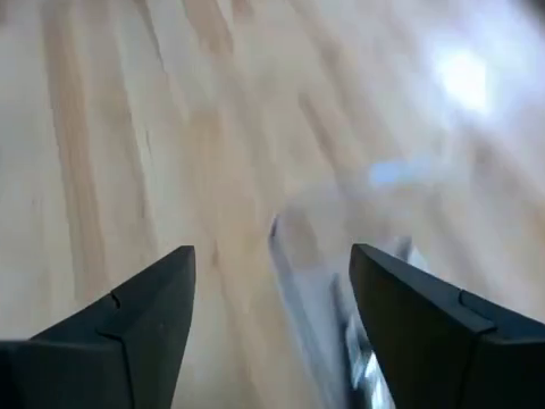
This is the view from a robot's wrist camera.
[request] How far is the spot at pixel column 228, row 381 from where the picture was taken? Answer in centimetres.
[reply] 27.0
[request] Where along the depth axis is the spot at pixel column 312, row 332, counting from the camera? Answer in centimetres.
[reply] 29.4
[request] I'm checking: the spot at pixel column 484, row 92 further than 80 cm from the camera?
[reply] No
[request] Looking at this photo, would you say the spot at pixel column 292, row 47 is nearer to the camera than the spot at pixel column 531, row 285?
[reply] No
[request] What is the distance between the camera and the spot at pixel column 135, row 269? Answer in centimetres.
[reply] 29.8
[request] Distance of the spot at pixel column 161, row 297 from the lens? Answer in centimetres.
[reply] 7.3
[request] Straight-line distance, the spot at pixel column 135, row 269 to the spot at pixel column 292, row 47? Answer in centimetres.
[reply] 31.1
